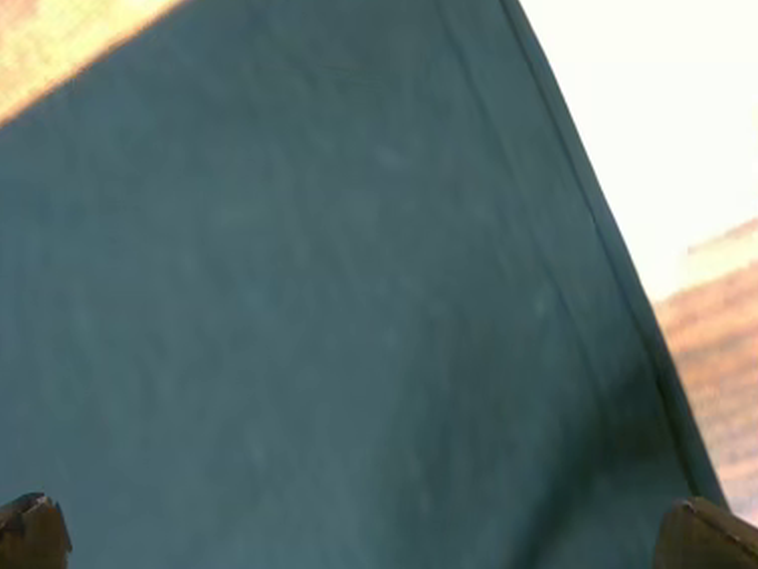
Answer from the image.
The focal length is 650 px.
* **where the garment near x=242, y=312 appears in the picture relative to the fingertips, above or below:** above
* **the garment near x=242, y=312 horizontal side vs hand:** left
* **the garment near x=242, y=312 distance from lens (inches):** 9
